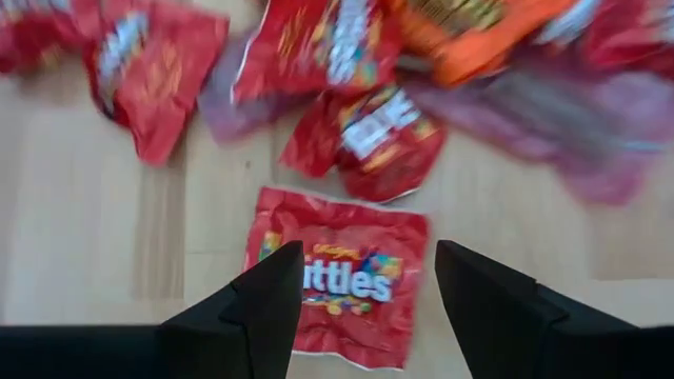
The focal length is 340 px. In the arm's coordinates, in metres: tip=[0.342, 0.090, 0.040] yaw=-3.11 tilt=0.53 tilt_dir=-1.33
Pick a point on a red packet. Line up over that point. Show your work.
Red packet: at (363, 241)
Where the gripper would land: (375, 249)
Gap right in the picture ≈ -0.005 m
Gap up in the picture ≈ 0.004 m
Picture right, in the arm's axes = (cos(yaw), sin(yaw)) = (cos(-3.11), sin(-3.11)) = (-1.000, -0.032)
Picture up, in the arm's axes = (-sin(yaw), cos(yaw)) = (0.032, -1.000)
Move = gap right · picture right + gap up · picture up = -0.005 · (-1.000, -0.032) + 0.004 · (0.032, -1.000) = (0.005, -0.004) m
New position = tip + move = (0.342, 0.090) + (0.005, -0.004) = (0.347, 0.086) m
Distance to move = √(0.005² + (-0.004)²) = 0.006 m
Lined up before the move (within 0.02 m)? 0.006 < 0.02, so yes
